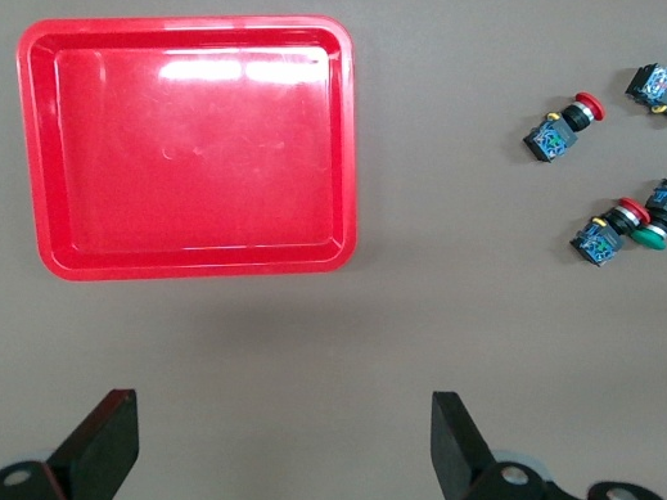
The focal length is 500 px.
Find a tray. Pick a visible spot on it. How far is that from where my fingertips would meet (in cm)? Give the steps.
Where the fingertips would meet: pixel (286, 402), depth ≈ 16.4 cm
Tray: pixel (189, 140), depth ≈ 54.1 cm
Forward = object depth − fingertip depth = 54.1 − 16.4 = 37.7 cm
Right of the fingertips ≈ -12.9 cm
Down from the fingertips ≈ -14.2 cm
Distance = √(forward² + right² + down²) = √(37.7² + (-12.9)² + (-14.2)²) = 42.3 cm
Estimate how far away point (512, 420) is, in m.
0.623
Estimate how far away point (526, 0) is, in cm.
53.6
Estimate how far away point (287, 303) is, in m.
0.581
